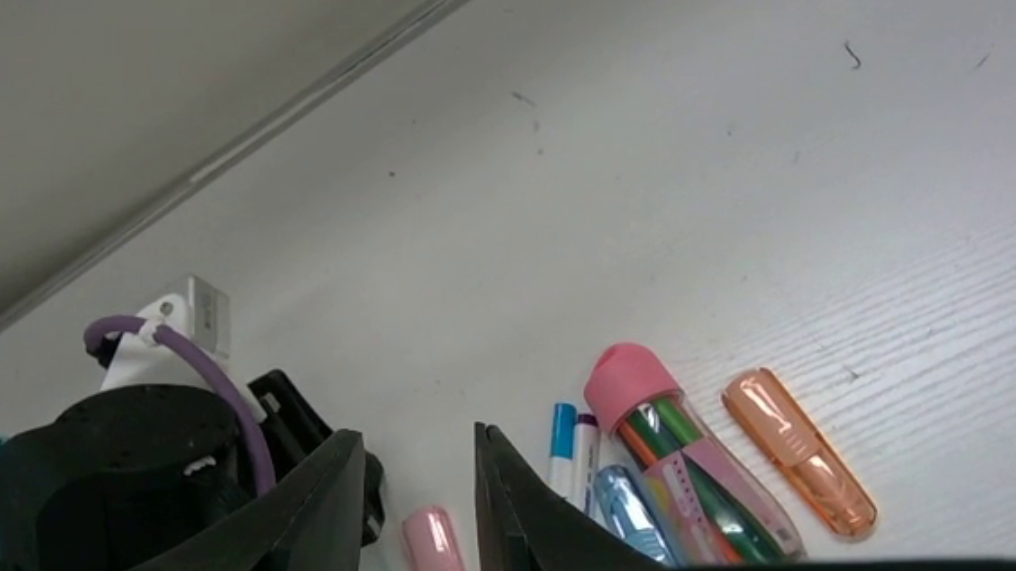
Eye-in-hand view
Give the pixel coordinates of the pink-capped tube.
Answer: (656, 427)
